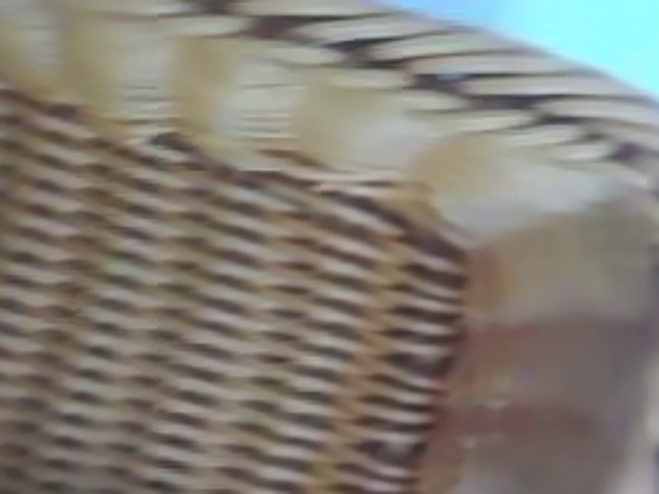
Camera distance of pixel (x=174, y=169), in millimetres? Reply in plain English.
The range from the camera to pixel (x=174, y=169) is 277 millimetres.
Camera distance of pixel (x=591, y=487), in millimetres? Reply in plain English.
The range from the camera to pixel (x=591, y=487) is 216 millimetres.
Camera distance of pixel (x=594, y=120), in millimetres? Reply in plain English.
The range from the camera to pixel (x=594, y=120) is 194 millimetres.
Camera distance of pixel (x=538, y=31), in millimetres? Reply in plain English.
The range from the camera to pixel (x=538, y=31) is 285 millimetres.
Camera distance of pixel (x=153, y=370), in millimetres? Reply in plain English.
The range from the camera to pixel (x=153, y=370) is 282 millimetres.
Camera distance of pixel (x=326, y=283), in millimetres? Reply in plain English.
The range from the camera to pixel (x=326, y=283) is 280 millimetres.
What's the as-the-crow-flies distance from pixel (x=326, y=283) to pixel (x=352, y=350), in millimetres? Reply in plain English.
The straight-line distance between pixel (x=326, y=283) and pixel (x=352, y=350) is 16 millimetres.
